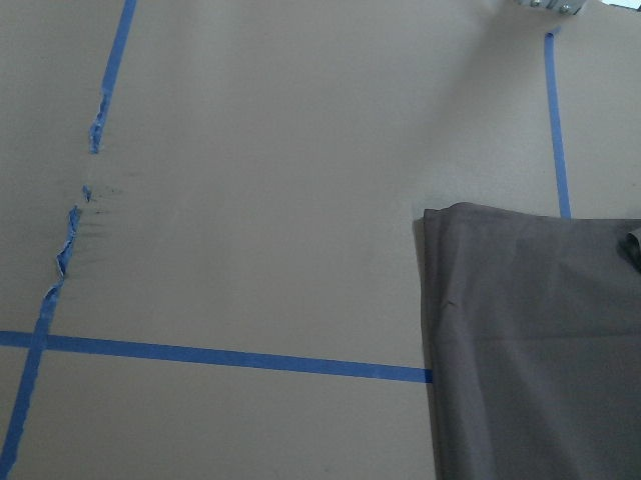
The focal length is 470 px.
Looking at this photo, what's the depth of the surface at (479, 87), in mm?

about 439 mm

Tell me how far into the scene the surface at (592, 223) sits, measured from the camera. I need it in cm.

about 40.8 cm

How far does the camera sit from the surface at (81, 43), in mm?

about 391 mm

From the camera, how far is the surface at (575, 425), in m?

about 0.348 m

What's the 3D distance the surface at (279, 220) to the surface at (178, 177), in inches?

about 3.4 in

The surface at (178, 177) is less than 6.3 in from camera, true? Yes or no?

no

